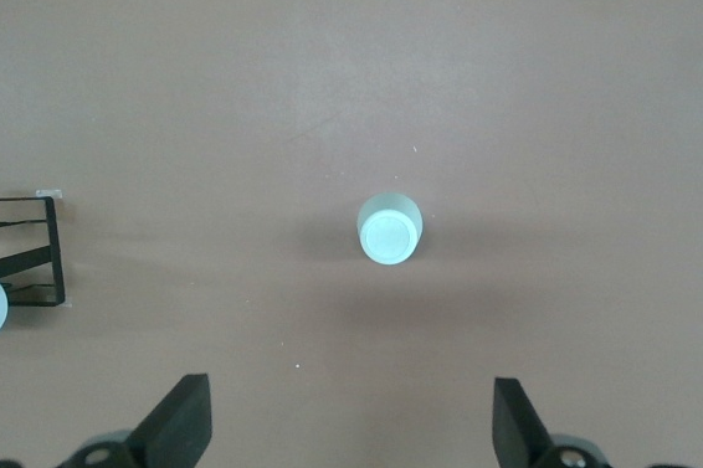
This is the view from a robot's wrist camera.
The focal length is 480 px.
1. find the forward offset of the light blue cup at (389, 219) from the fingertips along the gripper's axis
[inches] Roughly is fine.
12 inches or so.
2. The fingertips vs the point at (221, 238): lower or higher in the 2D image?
The fingertips are lower in the 2D image.
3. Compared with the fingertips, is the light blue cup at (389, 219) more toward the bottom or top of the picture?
The light blue cup at (389, 219) is nearer the top of the picture than the fingertips.
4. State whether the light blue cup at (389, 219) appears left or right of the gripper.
Right for the light blue cup at (389, 219).
